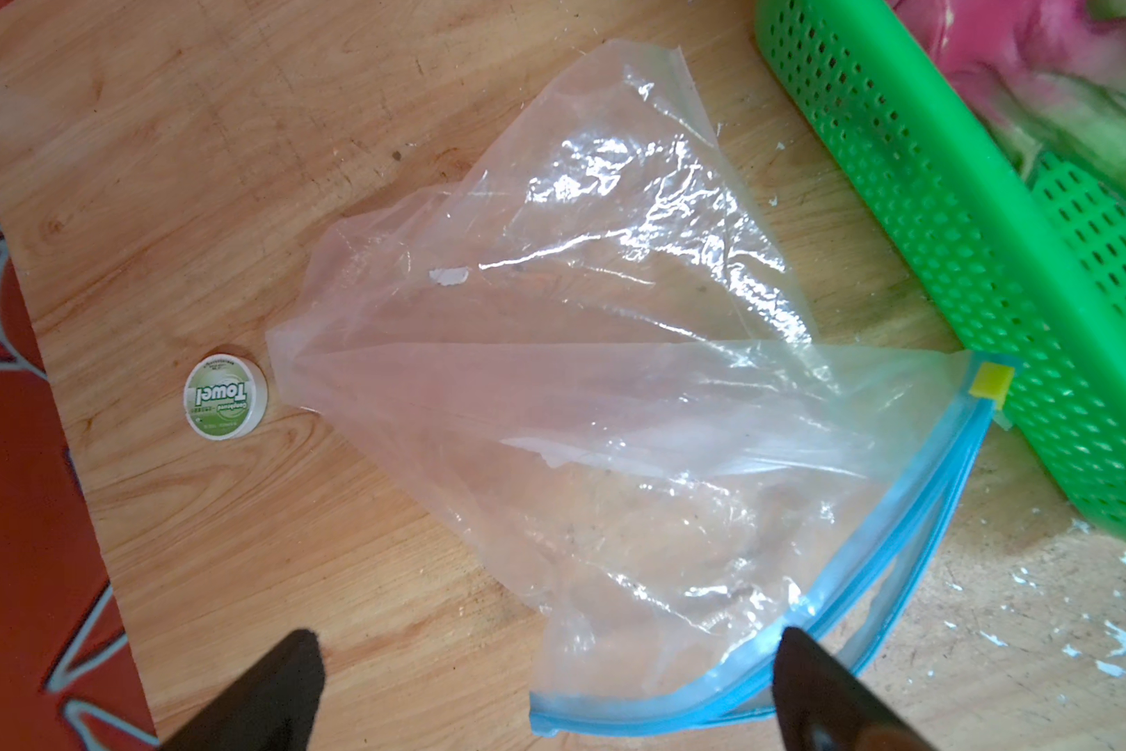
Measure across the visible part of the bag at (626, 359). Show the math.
True size ≈ 31.2 cm
Endpoints: (478, 162), (859, 667)
Apparent size = √((859 - 478)² + (667 - 162)²) = 633 px
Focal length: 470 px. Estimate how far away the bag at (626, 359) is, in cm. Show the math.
Depth = focal length × true size / apparent size = 470 × 31.2 / 633 = 23.2 cm
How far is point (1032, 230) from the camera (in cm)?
16.0
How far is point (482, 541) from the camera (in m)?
0.252
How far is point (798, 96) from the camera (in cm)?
23.4
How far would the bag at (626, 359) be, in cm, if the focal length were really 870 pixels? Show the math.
Depth = focal length × true size / apparent size = 870 × 31.2 / 633 = 42.9 cm
